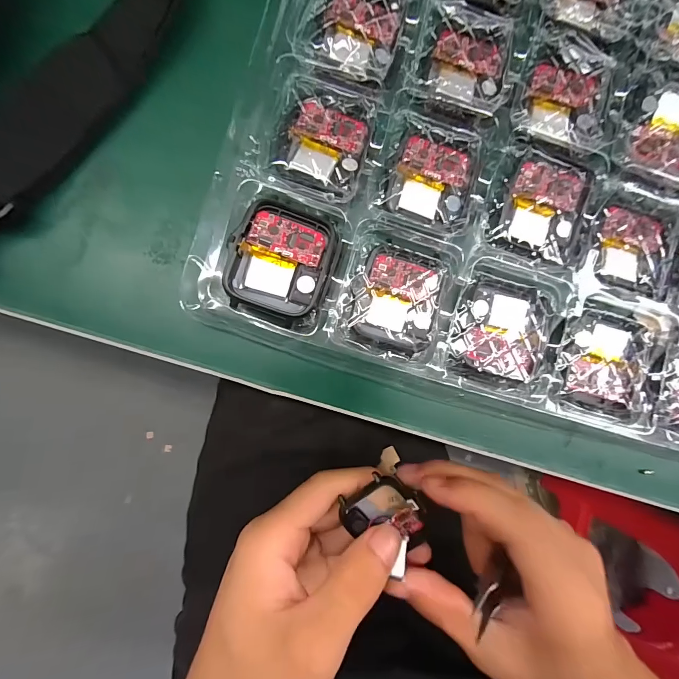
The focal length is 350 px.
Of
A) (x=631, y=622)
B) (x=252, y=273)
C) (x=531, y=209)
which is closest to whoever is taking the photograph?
(x=252, y=273)

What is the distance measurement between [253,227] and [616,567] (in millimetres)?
1246

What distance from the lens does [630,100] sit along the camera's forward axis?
0.516 feet

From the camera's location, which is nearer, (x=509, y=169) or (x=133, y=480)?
(x=509, y=169)

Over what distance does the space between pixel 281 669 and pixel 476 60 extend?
0.907ft

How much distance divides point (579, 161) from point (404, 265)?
0.090m

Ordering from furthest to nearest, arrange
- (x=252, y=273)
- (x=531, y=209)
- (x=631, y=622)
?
(x=631, y=622) → (x=531, y=209) → (x=252, y=273)

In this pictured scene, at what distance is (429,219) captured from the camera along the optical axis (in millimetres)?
158

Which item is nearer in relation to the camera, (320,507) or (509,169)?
(509,169)

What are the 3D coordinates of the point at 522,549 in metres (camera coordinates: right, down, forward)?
(0.078, 0.089, 0.147)

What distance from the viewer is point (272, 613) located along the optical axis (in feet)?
0.494

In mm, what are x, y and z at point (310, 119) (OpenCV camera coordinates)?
(-13, -98, 154)

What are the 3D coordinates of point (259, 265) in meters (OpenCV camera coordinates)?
(-0.032, -0.030, 0.139)

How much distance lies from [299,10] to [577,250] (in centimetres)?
15.6

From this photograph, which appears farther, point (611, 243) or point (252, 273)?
point (611, 243)

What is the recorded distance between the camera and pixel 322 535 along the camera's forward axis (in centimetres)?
19.9

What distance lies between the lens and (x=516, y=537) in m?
0.149

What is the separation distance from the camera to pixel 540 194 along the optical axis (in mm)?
157

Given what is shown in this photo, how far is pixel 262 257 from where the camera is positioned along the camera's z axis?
14.0 cm

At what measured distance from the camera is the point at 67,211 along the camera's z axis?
151 mm

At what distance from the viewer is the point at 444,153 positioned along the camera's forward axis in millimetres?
156

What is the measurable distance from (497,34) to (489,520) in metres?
0.216

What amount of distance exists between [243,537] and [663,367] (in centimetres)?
20.9
